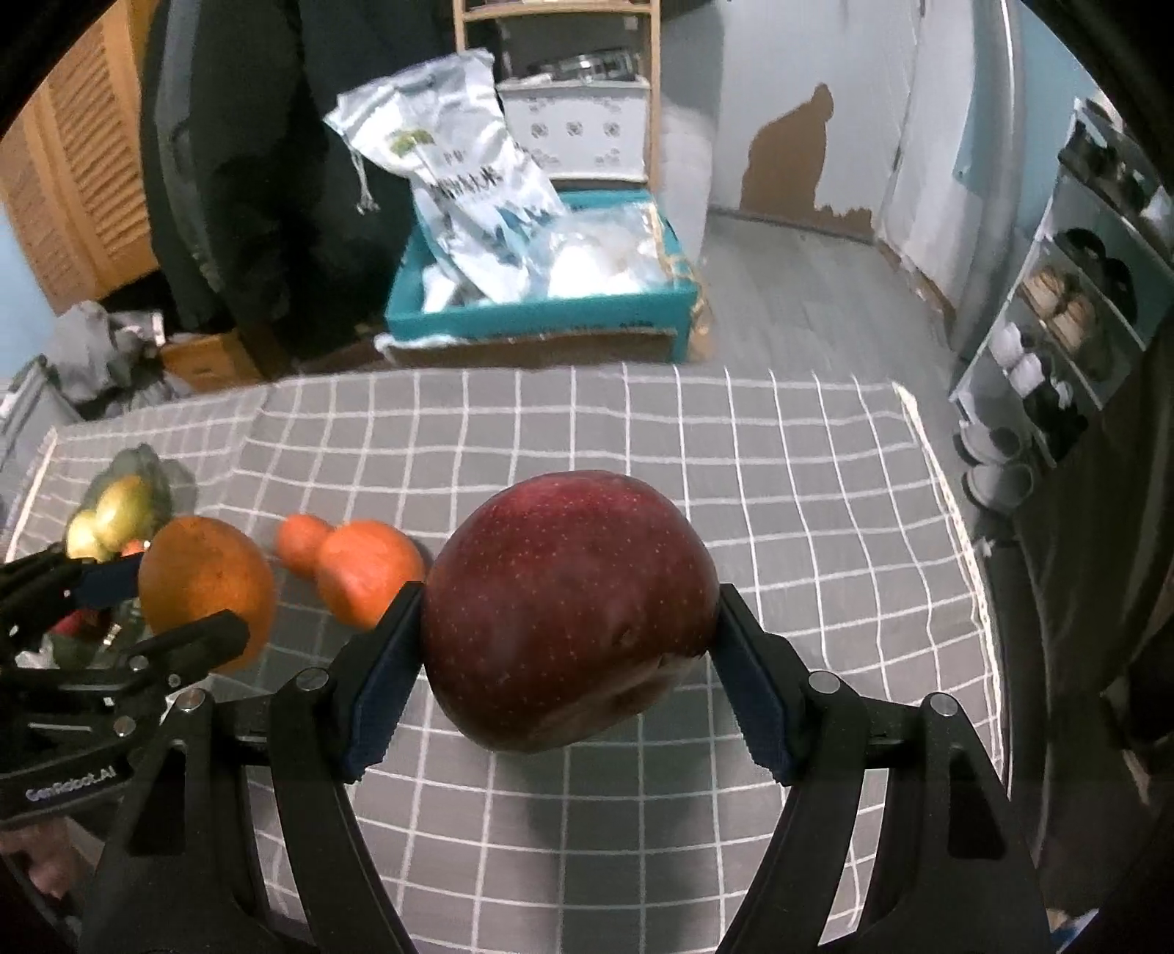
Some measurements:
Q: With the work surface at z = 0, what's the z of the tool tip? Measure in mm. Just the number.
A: 128
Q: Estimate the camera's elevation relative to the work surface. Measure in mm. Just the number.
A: 257
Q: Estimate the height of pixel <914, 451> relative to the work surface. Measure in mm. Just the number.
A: 18
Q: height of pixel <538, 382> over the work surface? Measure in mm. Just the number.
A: 21
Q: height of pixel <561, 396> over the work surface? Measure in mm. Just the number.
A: 17
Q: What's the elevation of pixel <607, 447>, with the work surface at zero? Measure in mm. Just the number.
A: 0
